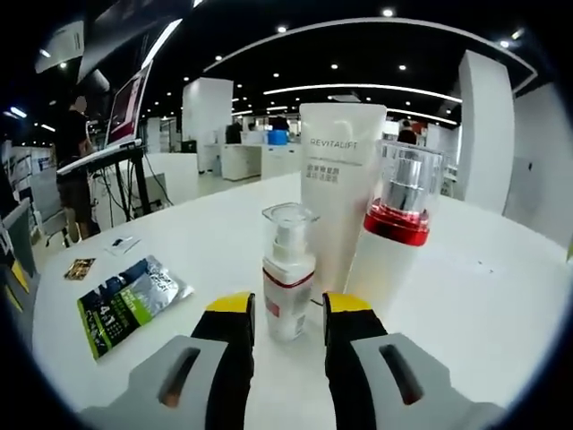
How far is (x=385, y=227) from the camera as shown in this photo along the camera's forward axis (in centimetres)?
8.6

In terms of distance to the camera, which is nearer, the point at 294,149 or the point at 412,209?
the point at 412,209

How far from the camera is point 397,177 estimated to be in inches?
3.33

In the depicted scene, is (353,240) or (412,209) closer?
(412,209)

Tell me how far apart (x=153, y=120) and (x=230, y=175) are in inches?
126.87

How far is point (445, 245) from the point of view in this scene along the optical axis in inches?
11.02

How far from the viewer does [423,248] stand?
27.5 cm

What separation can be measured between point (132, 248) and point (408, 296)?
42.4cm

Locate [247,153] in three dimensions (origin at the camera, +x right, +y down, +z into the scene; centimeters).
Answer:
(-80.3, -115.2, 358.6)

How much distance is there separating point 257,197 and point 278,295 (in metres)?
0.407

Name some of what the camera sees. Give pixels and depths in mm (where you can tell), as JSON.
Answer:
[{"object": "tall white tube", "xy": [338, 202], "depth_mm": 113}, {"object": "small pump bottle", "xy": [288, 283], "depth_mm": 106}, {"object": "raised laptop", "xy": [130, 103]}, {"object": "white table", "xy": [483, 305]}]

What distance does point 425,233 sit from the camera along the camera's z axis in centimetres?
7.5

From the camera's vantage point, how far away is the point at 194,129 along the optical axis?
377.6cm

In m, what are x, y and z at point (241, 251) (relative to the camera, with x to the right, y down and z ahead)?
(-0.070, 0.059, 0.273)

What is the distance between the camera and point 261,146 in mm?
2855

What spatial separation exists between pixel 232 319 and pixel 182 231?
0.298 meters

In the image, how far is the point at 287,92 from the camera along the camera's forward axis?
186.51 inches

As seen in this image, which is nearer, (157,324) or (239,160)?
(157,324)
